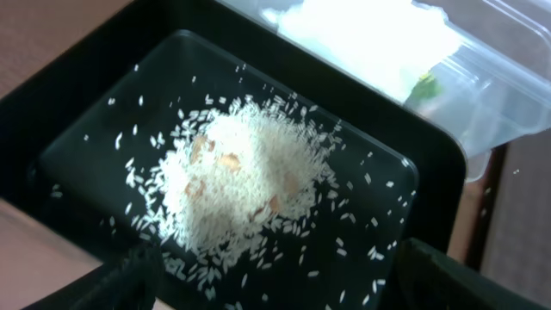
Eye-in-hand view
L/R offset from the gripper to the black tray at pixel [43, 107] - Left 15 cm.
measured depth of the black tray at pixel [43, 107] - 18 cm.
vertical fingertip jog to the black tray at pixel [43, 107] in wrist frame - Up 2 cm.
